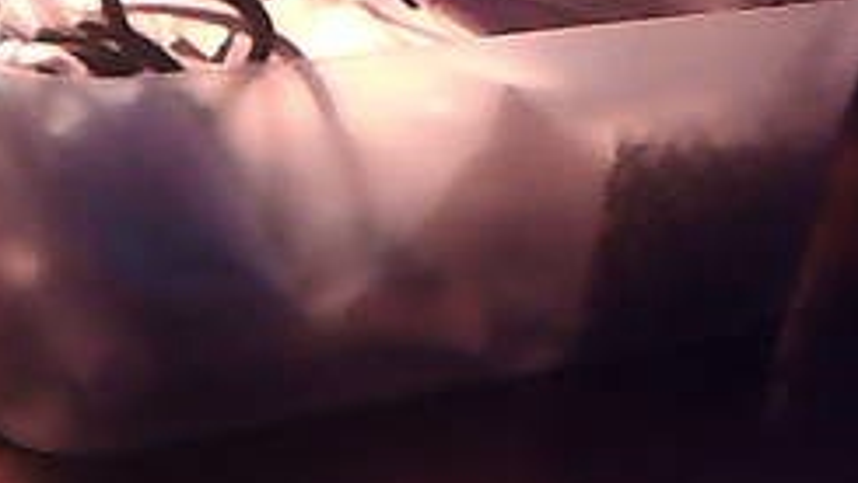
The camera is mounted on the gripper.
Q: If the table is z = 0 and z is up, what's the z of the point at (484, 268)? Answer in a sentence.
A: It's 3.2 centimetres up.
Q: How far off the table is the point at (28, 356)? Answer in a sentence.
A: It's 2.3 centimetres up.
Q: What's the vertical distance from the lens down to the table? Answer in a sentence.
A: It's 20.1 centimetres up.
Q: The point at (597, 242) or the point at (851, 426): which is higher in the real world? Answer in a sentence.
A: The point at (597, 242) is higher.
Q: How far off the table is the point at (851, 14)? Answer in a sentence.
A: It's 8.1 centimetres up.
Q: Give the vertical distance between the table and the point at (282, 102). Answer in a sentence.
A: Its height is 7.7 centimetres.
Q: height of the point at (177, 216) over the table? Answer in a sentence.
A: Its height is 5.5 centimetres.
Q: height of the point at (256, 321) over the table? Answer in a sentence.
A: It's 2.9 centimetres up.
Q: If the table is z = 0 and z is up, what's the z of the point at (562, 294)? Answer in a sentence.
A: Its height is 2.1 centimetres.
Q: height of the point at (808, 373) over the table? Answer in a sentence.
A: Its height is 0.0 centimetres.
